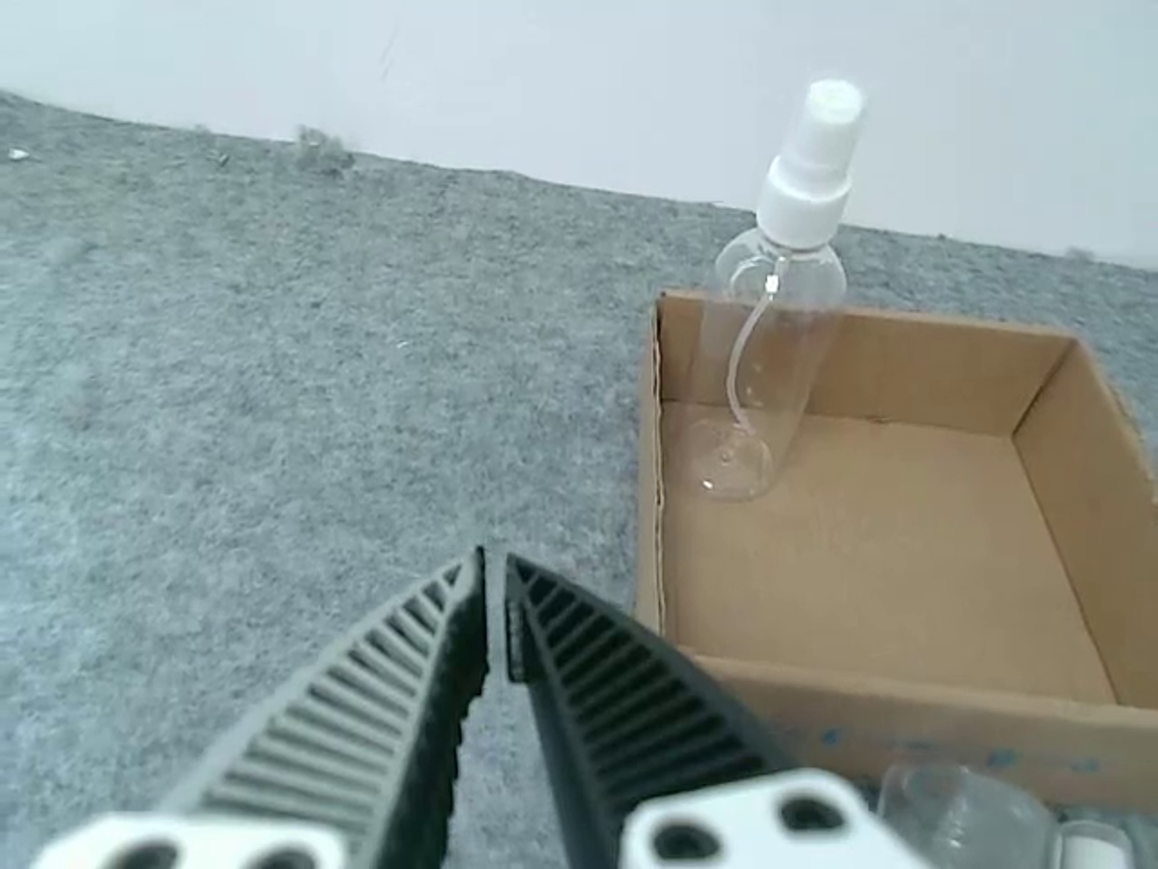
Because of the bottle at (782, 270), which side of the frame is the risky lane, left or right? right
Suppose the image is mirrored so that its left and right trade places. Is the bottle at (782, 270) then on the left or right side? left
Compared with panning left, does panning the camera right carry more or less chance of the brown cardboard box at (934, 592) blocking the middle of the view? more
